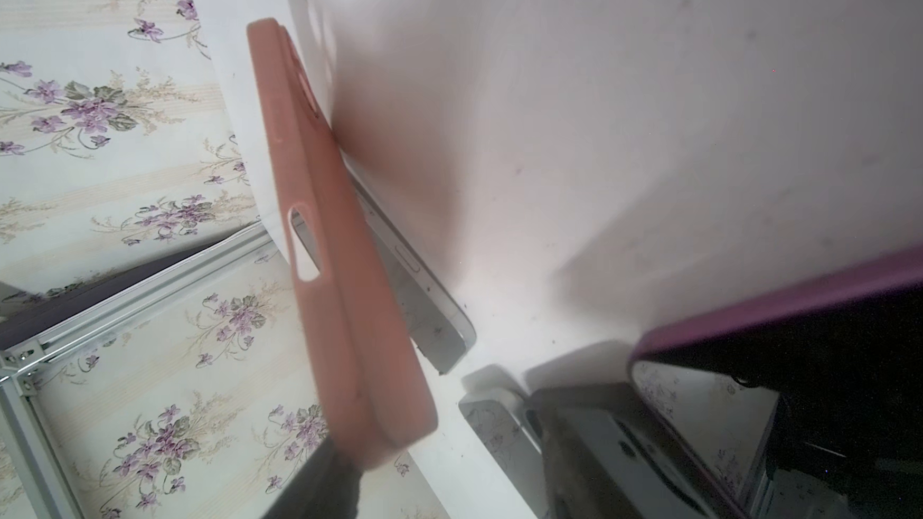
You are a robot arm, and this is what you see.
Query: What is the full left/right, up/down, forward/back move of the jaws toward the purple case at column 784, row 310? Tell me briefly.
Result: I'd say 0.057 meters right, 0.050 meters up and 0.014 meters back.
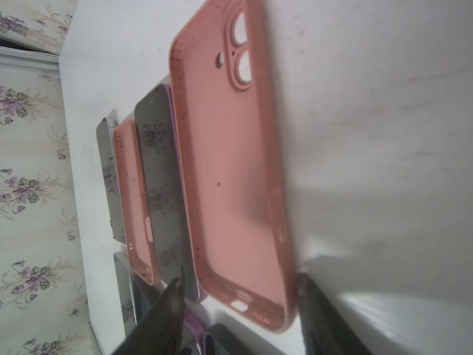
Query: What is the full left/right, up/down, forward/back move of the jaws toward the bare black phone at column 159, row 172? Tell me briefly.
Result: I'd say 0.065 meters left, 0.001 meters up and 0.096 meters forward.
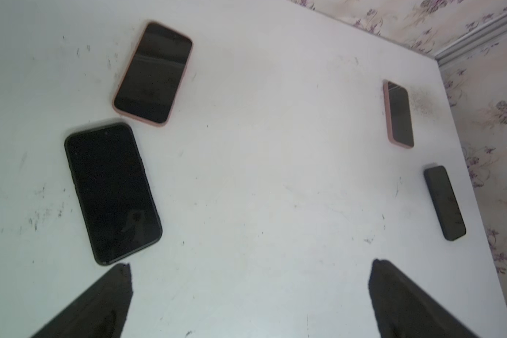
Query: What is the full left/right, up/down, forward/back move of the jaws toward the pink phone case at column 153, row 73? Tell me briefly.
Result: I'd say 0.144 meters left, 0.002 meters up and 0.296 meters forward.
